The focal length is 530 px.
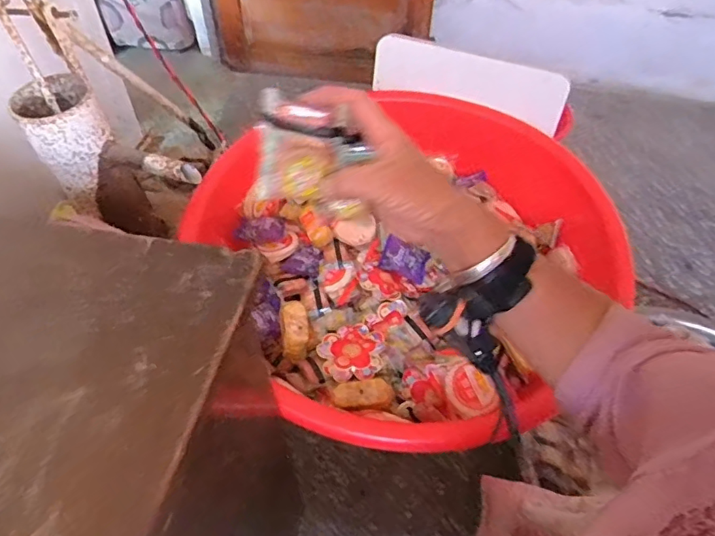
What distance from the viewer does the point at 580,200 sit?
793 millimetres

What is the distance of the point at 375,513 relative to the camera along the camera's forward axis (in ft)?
3.268

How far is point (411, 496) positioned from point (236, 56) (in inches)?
64.24

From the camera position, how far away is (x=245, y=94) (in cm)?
196.2

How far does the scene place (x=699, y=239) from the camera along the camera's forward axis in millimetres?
1364

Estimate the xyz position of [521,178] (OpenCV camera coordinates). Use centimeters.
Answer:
(27.9, -15.2, 89.3)

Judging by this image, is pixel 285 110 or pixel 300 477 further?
pixel 300 477

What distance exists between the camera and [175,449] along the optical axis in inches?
12.37

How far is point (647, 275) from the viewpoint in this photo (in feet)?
4.281

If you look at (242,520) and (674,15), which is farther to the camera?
(674,15)

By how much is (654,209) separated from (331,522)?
3.890 feet

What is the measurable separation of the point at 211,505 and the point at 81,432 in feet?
2.330

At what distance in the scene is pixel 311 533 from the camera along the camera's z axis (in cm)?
96.3

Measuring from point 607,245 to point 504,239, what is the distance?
1.201 feet

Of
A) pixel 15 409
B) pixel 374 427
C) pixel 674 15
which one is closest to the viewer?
pixel 15 409

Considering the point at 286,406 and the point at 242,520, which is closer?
the point at 286,406

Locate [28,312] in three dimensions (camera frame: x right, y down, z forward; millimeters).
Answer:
(-235, 32, 377)

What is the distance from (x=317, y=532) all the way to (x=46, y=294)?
2.497 feet

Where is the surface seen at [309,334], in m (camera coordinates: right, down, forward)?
(-0.072, 0.099, 0.784)

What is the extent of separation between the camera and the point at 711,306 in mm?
1248

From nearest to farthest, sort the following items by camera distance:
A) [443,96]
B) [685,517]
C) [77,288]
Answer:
[685,517] < [77,288] < [443,96]

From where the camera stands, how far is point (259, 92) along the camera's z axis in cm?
195.2

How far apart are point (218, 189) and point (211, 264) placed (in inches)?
15.48
